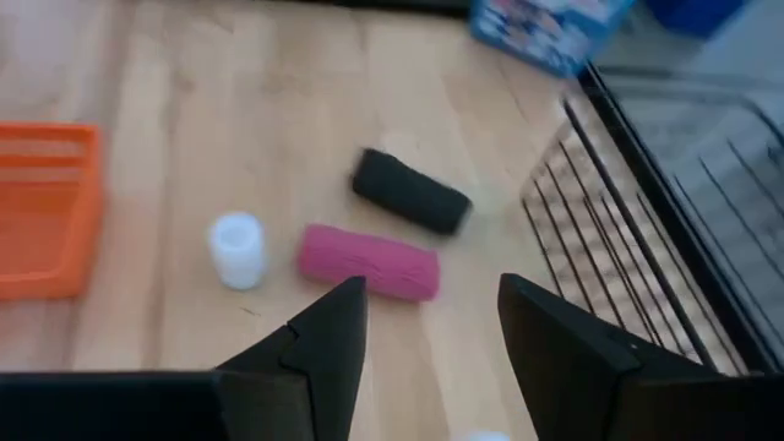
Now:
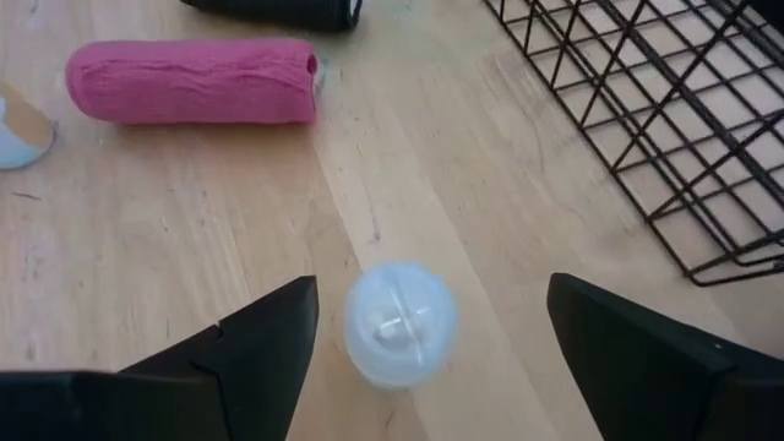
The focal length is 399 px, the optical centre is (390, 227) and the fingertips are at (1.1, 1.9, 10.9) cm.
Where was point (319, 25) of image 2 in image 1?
[436, 229]
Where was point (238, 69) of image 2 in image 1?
[402, 273]
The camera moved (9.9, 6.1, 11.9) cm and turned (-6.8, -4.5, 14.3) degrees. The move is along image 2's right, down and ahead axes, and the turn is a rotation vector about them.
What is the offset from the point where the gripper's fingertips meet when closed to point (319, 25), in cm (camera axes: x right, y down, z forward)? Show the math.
Same point in image 1: (436, 229)
Lens distortion: small
Corrected for the turn = (436, 229) rotated by (6.8, 4.5, -14.3) degrees = (461, 166)
Shift in x = 461 − 319 = 142 px
Pixels from centre = 461 − 390 = 71 px
Depth = (focal length × move right − pixels from centre × move ahead) / shift = (399 × 9.9 − 71 × 11.9) / 142 = (3950.1 − 844.9) / 142 = 3105.2 / 142 = 21.9 cm
Right of the camera = (x − centre x) × depth / focal length = (319 − 390) × 21.9 / 399 = -3.9 cm
Down from the camera = (y − centre y) × depth / focal length = (25 − 227) × 21.9 / 399 = -11.1 cm
Offset = (right, down, depth) − fingertips = (-3.9, -11.1, 21.9) − (1.1, 1.9, 10.9) = (-5.0, -13.0, 11.0) cm
Would the fingertips close on that exact spot? no
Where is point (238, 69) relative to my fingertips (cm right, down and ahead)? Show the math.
Same point in image 1: (402, 273)
Lens distortion: small
Corrected for the turn = (402, 273) rotated by (6.8, 4.5, -14.3) degrees = (438, 218)
Shift in x = 438 − 238 = 200 px
Pixels from centre = 438 − 390 = 48 px
Depth = (focal length × move right − pixels from centre × move ahead) / shift = (399 × 9.9 − 48 × 11.9) / 200 = (3950.1 − 571.2) / 200 = 3378.9 / 200 = 16.9 cm
Right of the camera = (x − centre x) × depth / focal length = (238 − 390) × 16.9 / 399 = -6.4 cm
Down from the camera = (y − centre y) × depth / focal length = (69 − 227) × 16.9 / 399 = -6.7 cm
Offset = (right, down, depth) − fingertips = (-6.4, -6.7, 16.9) − (1.1, 1.9, 10.9) = (-7.5, -8.6, 6.0) cm
Would the fingertips close on that exact spot? no
